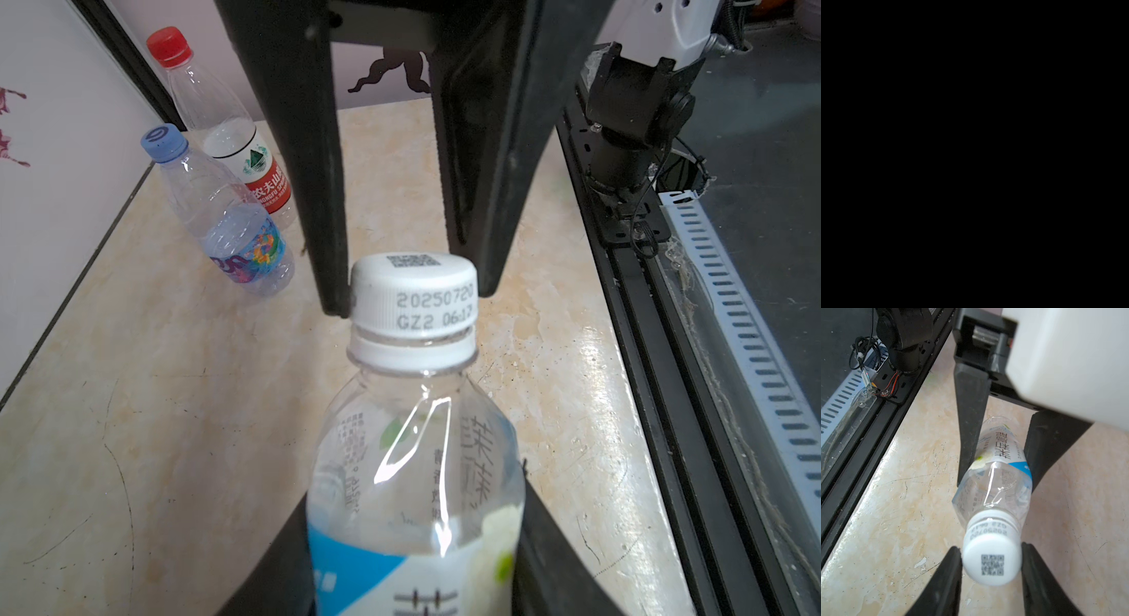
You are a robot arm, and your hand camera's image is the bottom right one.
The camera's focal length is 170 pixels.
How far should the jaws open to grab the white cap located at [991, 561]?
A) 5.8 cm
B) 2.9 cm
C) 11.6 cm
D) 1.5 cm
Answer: B)
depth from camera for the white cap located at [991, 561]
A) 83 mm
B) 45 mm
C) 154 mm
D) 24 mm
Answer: A)
